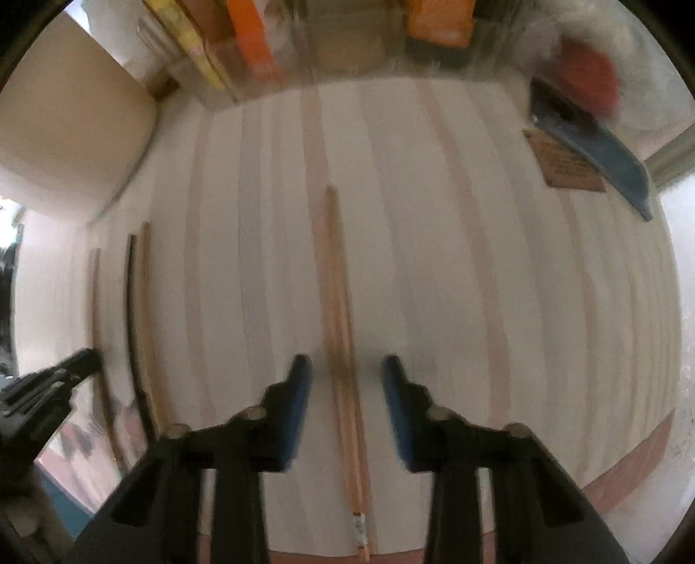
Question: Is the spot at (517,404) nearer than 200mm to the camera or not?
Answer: yes

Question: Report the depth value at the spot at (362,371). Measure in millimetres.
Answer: 126mm

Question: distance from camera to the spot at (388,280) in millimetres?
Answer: 129mm

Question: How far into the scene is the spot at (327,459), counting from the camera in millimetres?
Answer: 122mm

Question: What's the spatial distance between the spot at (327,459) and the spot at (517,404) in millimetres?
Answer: 108mm

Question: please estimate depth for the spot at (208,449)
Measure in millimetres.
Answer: 61mm

